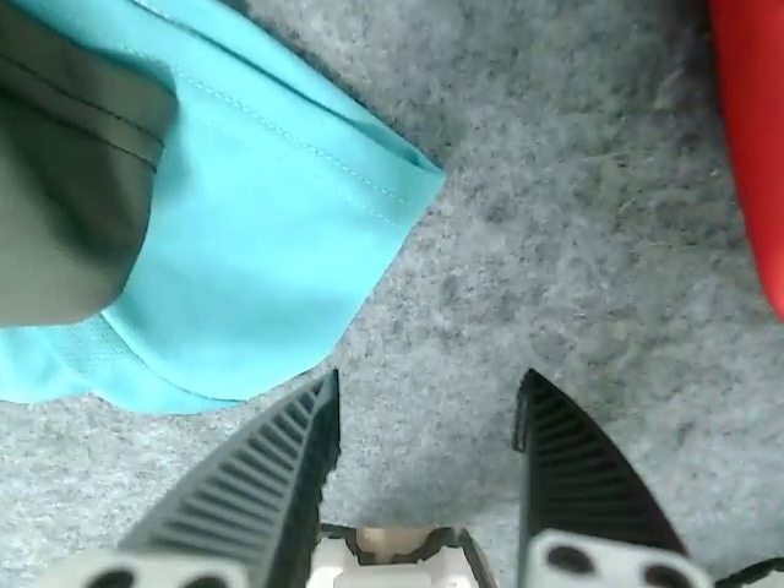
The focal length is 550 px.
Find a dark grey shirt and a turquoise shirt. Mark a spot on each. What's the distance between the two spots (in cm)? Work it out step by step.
Dark grey shirt: pixel (67, 197), depth ≈ 12.0 cm
Turquoise shirt: pixel (246, 234), depth ≈ 15.5 cm
Offset across the image ≈ 3.0 cm
Depth offset = 15.5 − 12.0 = 3.5 cm
Distance = √(offset across the image² + depth offset²) = √(3.0² + 3.5²) = 4.6 cm
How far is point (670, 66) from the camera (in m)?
0.143
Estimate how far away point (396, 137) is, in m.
0.147
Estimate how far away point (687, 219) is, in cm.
16.8
